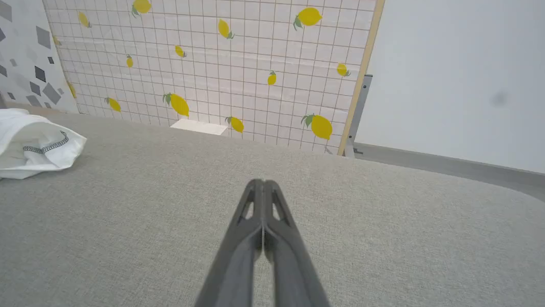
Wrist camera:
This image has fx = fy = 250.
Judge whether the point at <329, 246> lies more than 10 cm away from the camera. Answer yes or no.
yes
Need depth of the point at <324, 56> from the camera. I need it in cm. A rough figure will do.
85 cm
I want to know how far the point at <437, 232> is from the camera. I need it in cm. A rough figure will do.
33 cm
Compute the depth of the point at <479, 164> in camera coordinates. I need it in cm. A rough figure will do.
110 cm
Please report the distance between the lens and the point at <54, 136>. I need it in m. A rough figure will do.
0.34 m
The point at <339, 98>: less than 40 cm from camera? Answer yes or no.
no
